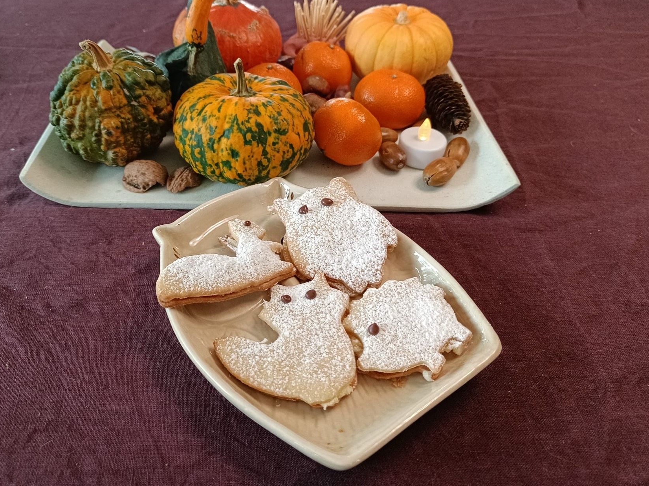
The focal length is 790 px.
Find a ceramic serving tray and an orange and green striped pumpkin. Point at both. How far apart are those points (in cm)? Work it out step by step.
Ceramic serving tray: at (314, 170), depth ≈ 68.0 cm
Orange and green striped pumpkin: at (242, 128), depth ≈ 60.9 cm
Difference across the image ≈ 6.8 cm
Depth difference = 68.0 - 60.9 = 7.1 cm
Straight-line distance = √(difference across the image² + depth difference²) = √(6.8² + 7.1²) = 9.8 cm
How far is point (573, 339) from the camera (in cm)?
51.8
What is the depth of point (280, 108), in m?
0.62
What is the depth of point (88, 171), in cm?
68.0
